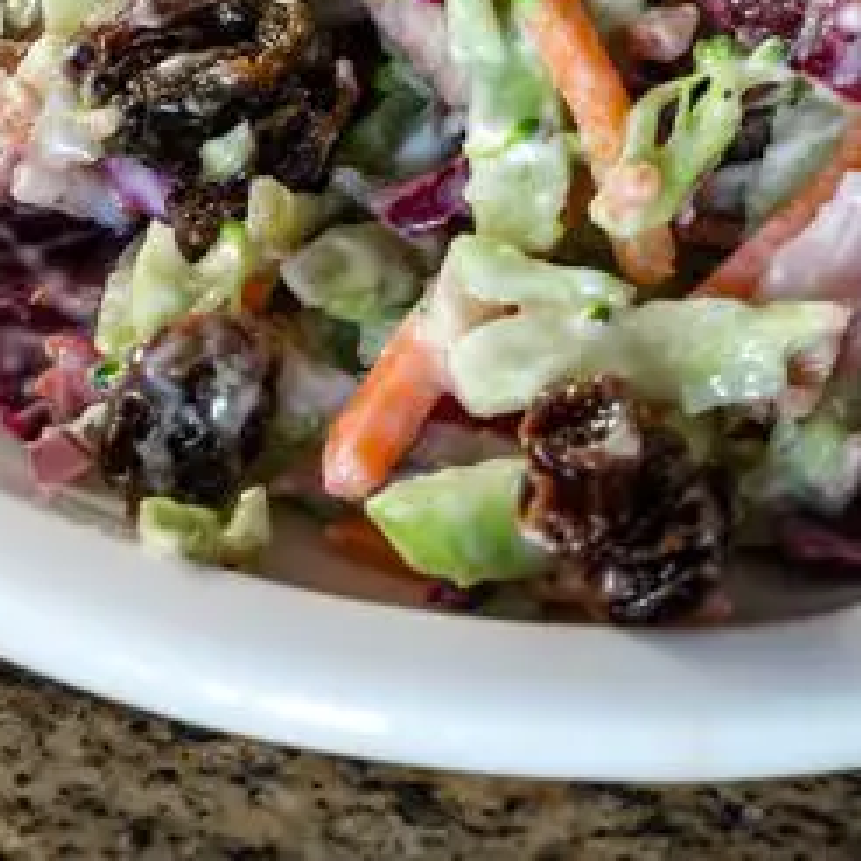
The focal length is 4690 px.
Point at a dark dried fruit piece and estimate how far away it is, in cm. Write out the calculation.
Position in the image: (218, 82)
Opposite edges: (71, 50), (351, 110)
Span in pixels = √((351 − 71)² + (110 − 50)²) = 286 px
Real span ≈ 1.6 cm
Distance = focal length × real span ÷ span in pixels = 4690 × 1.6 ÷ 286 = 26.2 cm
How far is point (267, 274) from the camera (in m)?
0.265
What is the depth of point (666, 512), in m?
0.247
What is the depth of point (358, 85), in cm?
27.2
